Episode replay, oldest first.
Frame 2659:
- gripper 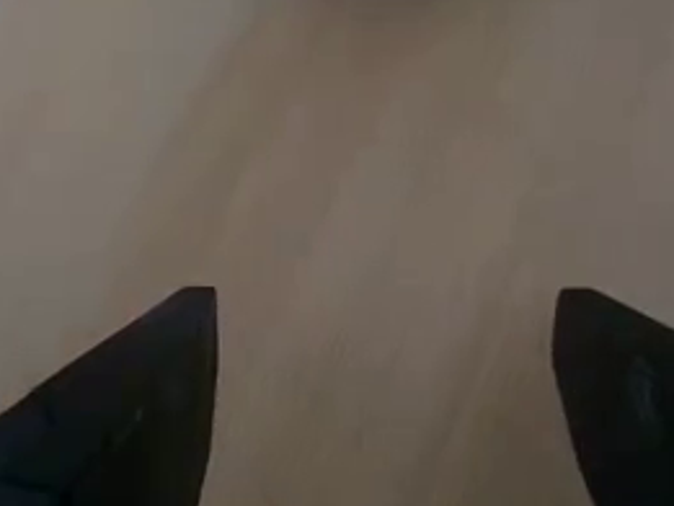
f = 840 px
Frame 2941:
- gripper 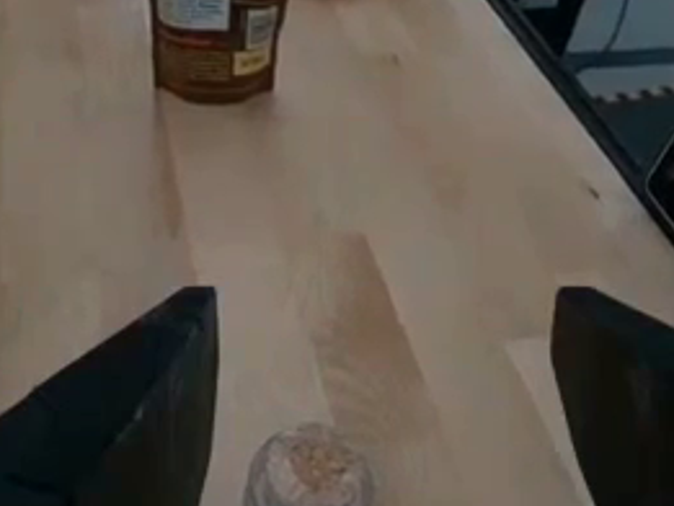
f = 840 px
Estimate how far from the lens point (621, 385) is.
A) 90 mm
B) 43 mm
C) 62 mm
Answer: A) 90 mm
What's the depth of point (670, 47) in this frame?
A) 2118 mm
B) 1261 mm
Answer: A) 2118 mm
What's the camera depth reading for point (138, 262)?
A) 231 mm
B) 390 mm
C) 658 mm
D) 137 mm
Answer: B) 390 mm
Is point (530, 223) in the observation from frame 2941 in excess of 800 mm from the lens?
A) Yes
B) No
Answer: B) No
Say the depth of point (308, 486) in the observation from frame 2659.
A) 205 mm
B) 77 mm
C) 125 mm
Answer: C) 125 mm
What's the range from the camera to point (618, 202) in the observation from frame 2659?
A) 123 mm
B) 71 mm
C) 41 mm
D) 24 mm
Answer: A) 123 mm
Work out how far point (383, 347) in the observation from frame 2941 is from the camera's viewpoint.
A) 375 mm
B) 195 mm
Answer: A) 375 mm
